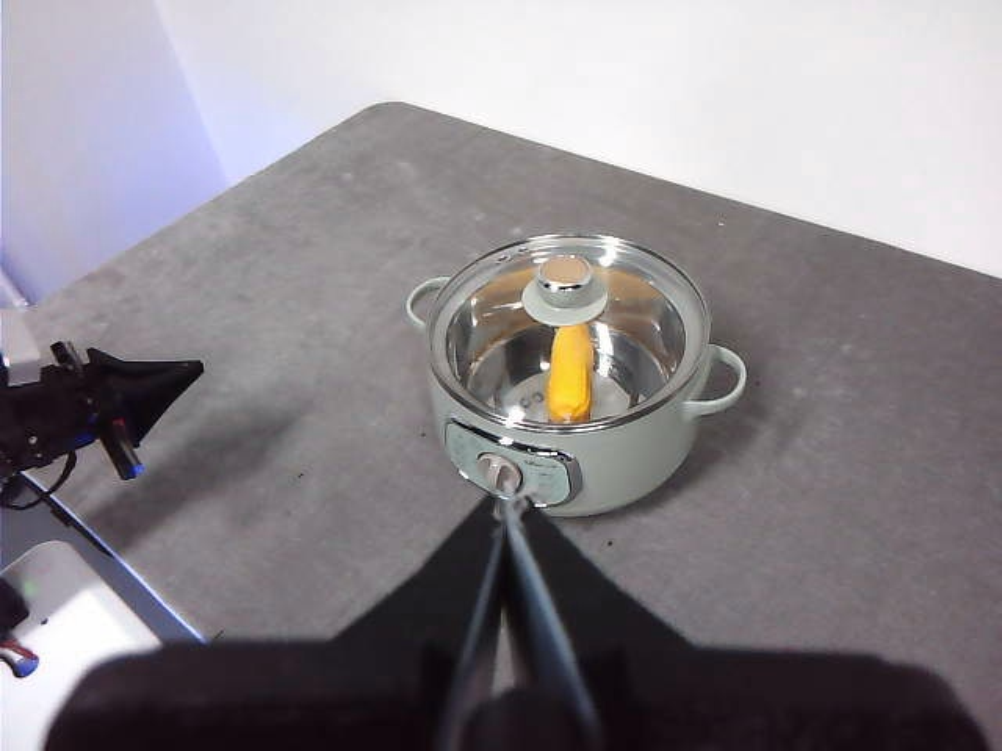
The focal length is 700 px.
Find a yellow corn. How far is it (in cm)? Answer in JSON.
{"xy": [572, 359], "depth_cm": 61.6}
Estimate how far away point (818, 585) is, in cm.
56.5
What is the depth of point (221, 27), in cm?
130.6
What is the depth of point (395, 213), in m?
0.947
